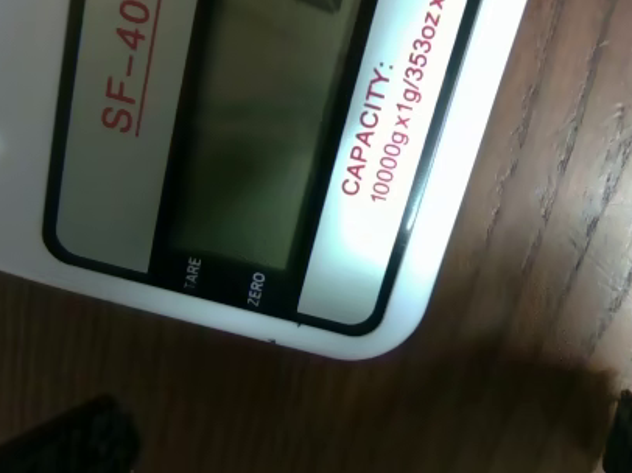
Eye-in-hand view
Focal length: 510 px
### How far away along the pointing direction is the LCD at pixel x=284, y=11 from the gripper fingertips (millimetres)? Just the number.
9

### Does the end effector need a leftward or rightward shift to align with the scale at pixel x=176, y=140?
left

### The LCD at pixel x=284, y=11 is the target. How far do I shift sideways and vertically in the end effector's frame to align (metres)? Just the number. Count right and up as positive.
[-0.012, 0.072]

